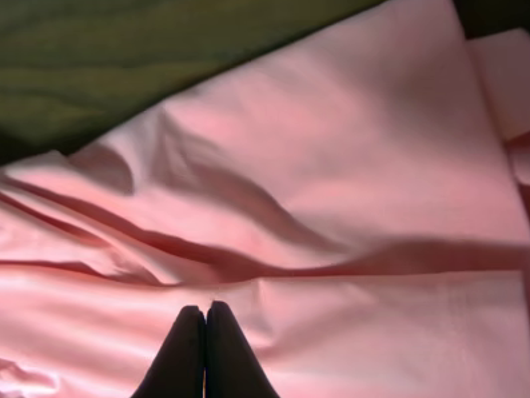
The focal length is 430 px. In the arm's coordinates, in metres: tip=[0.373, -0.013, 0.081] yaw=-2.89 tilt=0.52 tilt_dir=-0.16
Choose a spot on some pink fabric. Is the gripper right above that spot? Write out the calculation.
Pink fabric: at (349, 192)
Going straight down, the gripper lands at: (310, 221)
Error right in the image ≈ 0.014 m
Error up in the image ≈ 0.014 m
Image right, in the arm's axes = (cos(yaw), sin(yaw)) = (cos(-2.89), sin(-2.89)) = (-0.969, -0.249)
Image up, in the arm's axes = (-sin(yaw), cos(yaw)) = (0.249, -0.969)
Move = error right · image right + error up · image up = 0.014 · (-0.969, -0.249) + 0.014 · (0.249, -0.969) = (-0.010, -0.017) m
Target = tip + move = (0.373, -0.013) + (-0.010, -0.017) = (0.363, -0.030) m
Distance to move = √((-0.010)² + (-0.017)²) = 0.01972 m
Lined up (within 0.02 m)? 0.01972 < 0.02, so yes
